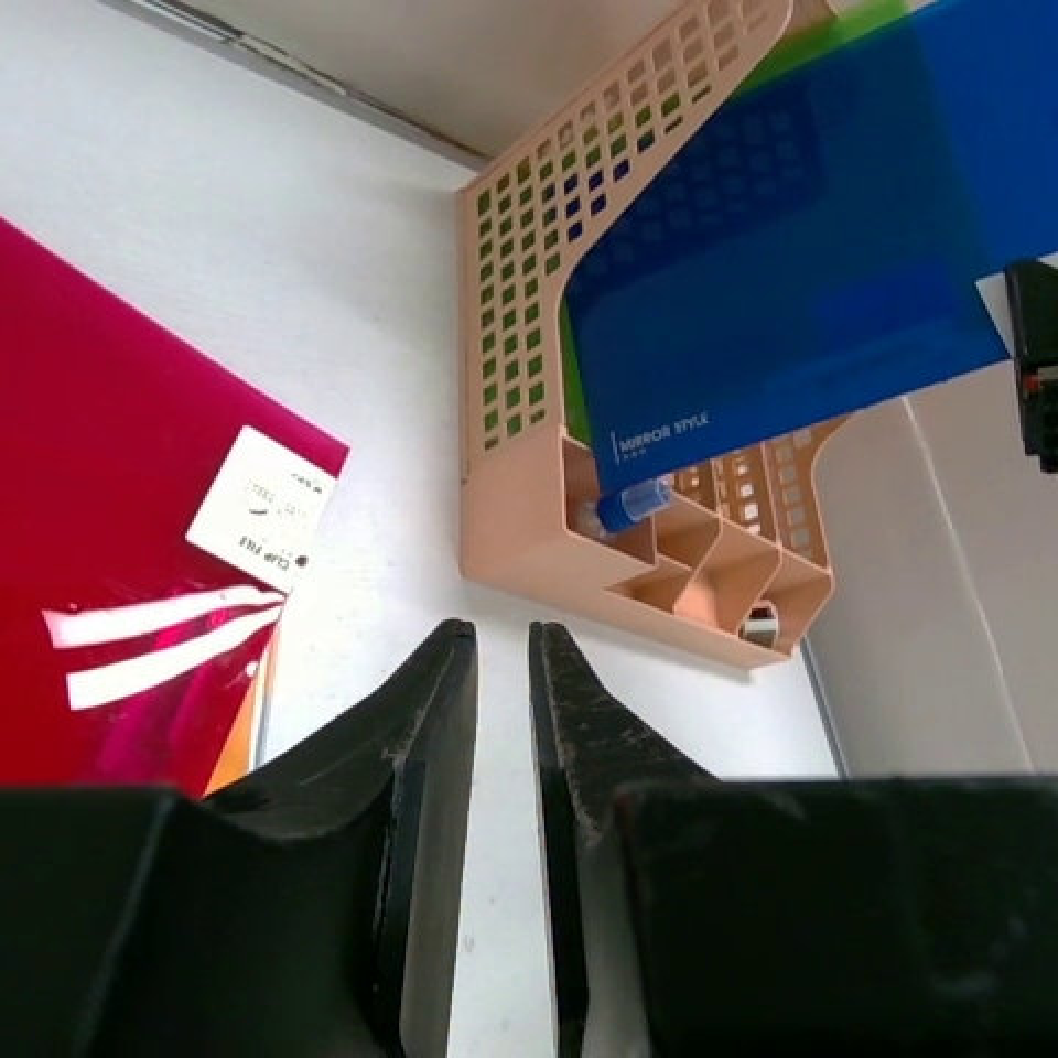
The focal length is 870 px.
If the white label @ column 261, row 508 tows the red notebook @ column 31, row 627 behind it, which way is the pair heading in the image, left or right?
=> Right
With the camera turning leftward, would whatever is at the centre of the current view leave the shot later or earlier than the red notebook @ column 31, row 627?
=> Earlier
